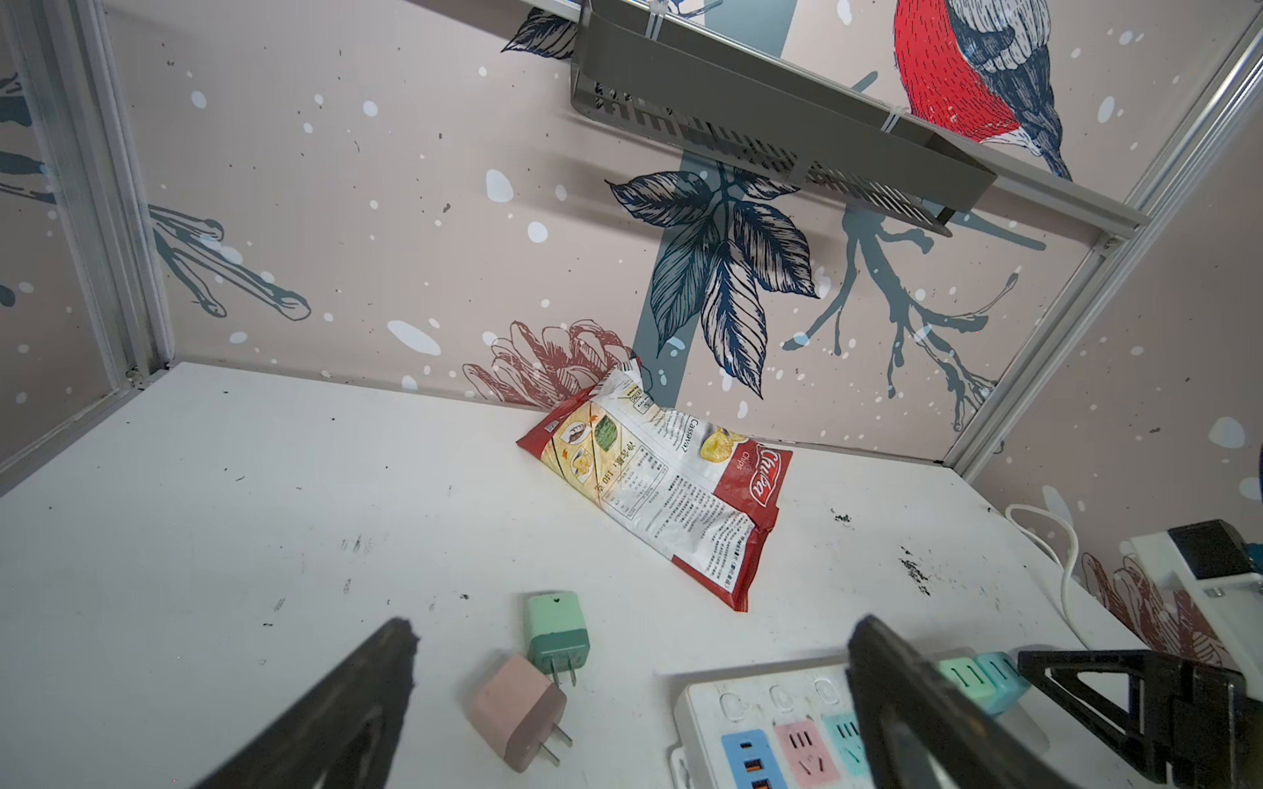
Prompt: Across, is the green plug at [559, 642] bigger than 8 centimeters? (Y/N)
Response: N.

Prompt: Along the viewing direction, how far away is the green plug at [559, 642]? Tell me briefly.
Response: The green plug at [559, 642] sits about 31.1 centimeters away.

Prompt: How far is it from the green plug at [559, 642] over to the white power strip at [769, 727]? Tell me briefly.
Response: I'd say 15.2 centimeters.

Prompt: What's the distance to the white power strip from the camera position? Tell me briefly.
Response: I'd estimate 30.0 centimeters.

